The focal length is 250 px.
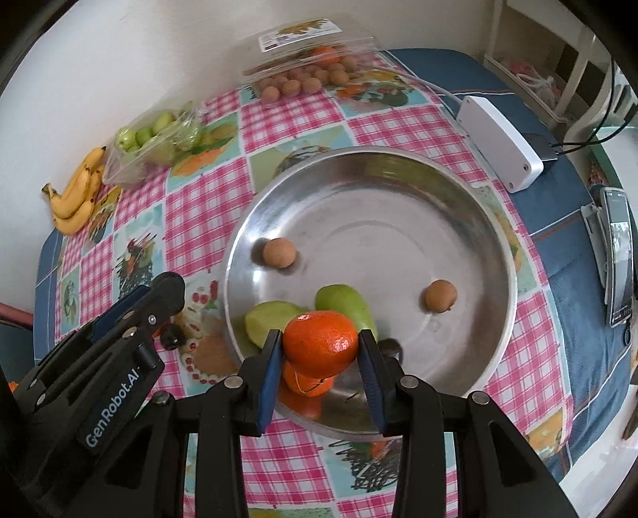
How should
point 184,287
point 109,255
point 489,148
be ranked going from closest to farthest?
point 184,287
point 489,148
point 109,255

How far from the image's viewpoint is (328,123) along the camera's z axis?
246mm

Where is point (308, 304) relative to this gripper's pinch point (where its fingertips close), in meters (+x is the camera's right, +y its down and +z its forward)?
(-0.009, -0.011, 0.074)

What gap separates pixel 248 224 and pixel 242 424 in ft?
0.55

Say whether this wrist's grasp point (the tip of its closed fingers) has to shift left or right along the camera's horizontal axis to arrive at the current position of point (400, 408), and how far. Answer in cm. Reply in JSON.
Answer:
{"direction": "right", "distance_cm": 2.5}

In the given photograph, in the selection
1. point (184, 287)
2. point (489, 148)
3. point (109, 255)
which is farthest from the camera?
point (109, 255)

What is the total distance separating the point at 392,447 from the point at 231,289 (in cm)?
18.7

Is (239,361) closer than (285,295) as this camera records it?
Yes

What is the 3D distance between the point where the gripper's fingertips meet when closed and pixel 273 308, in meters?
0.06

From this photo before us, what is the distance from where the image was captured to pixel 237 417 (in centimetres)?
6.2

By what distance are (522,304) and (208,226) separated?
0.32 meters

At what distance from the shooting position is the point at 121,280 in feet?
0.84

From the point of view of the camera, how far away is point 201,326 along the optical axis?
0.22 meters

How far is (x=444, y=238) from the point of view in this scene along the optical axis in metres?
0.19

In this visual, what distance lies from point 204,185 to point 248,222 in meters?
0.12

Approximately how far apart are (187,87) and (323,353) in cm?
46.0

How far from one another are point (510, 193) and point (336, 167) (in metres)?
0.19

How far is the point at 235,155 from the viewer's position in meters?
0.26

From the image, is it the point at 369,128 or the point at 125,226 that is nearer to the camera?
the point at 369,128

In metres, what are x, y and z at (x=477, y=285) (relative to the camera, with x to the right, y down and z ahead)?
(0.132, 0.009, 0.172)

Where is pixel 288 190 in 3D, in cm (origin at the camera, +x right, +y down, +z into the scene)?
(-2.6, -7.4, 20.7)

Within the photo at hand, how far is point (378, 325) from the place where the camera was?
0.19 meters

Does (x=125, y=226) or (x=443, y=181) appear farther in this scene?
(x=125, y=226)

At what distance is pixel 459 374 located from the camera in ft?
0.50

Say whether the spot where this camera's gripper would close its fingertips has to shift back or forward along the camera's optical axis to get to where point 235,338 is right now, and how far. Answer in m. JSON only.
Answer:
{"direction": "forward", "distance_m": 0.045}

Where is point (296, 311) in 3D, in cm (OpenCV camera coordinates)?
(-1.5, 2.7, 17.5)

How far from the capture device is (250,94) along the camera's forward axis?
30.2cm
